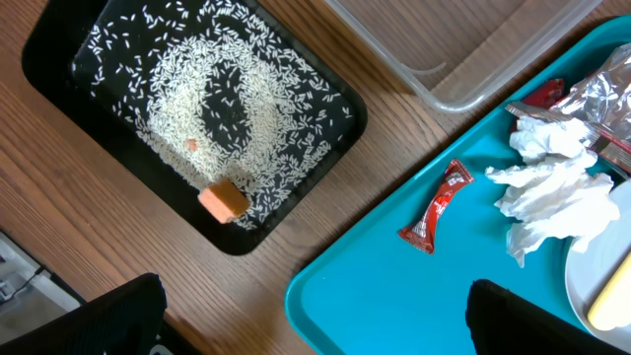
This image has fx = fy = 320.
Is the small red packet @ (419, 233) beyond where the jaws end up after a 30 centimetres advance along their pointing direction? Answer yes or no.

No.

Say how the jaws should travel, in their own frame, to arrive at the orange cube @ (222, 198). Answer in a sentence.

Move the gripper 8.4 centimetres left, 7.1 centimetres down and 18.0 centimetres forward.

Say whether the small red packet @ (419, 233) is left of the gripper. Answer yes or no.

No.

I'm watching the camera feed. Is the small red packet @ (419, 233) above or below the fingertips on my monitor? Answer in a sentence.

The small red packet @ (419, 233) appears above the fingertips in the image.

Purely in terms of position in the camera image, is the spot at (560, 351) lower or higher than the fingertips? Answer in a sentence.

The spot at (560, 351) is lower in the camera image.

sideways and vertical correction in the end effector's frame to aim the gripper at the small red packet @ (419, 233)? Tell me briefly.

It's 9.3 centimetres right and 9.8 centimetres down.

